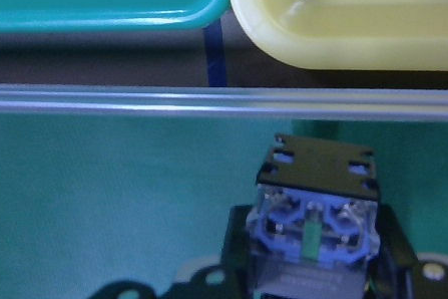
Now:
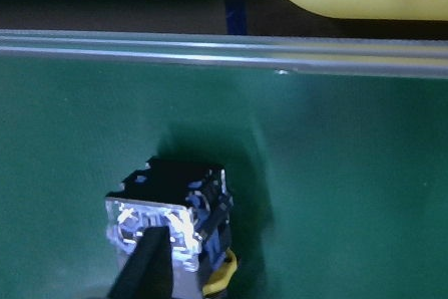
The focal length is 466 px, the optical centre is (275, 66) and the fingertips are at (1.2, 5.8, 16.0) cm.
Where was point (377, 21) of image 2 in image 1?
[345, 71]
